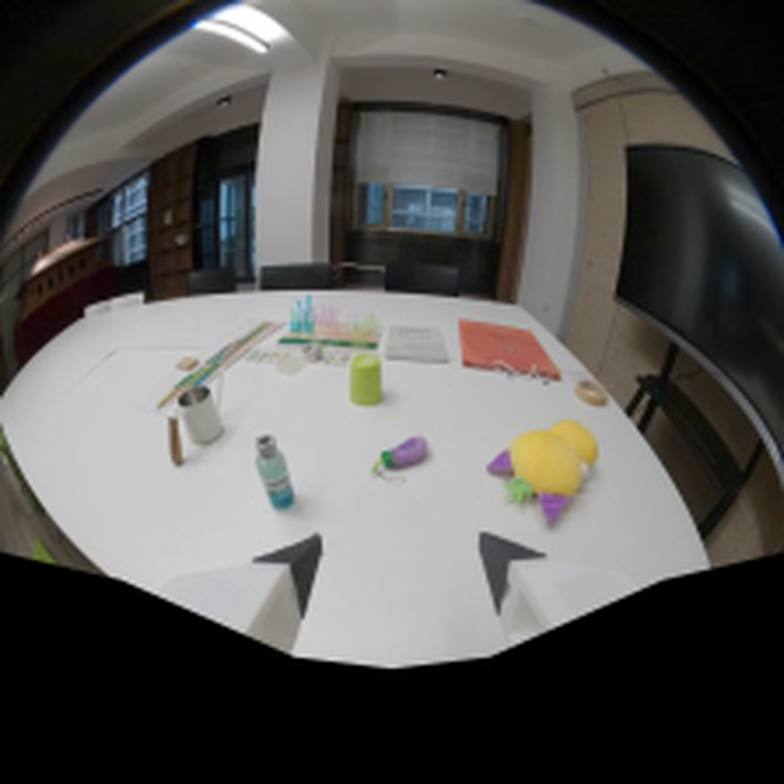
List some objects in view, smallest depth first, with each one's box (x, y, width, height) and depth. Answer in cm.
1. small blue bottle: [256, 434, 38, 74], 35.4 cm
2. yellow plush toy: [486, 420, 112, 105], 39.5 cm
3. metal mug: [178, 385, 46, 59], 46.4 cm
4. purple eggplant toy: [371, 438, 56, 34], 48.3 cm
5. green cup: [350, 354, 32, 52], 60.1 cm
6. tape roll: [574, 382, 35, 24], 68.4 cm
7. gray notebook: [385, 326, 63, 38], 91.5 cm
8. red folder: [458, 318, 102, 64], 92.2 cm
9. black chair: [259, 262, 70, 28], 175.0 cm
10. black chair: [385, 262, 73, 36], 187.0 cm
11. black chair: [186, 270, 48, 24], 193.2 cm

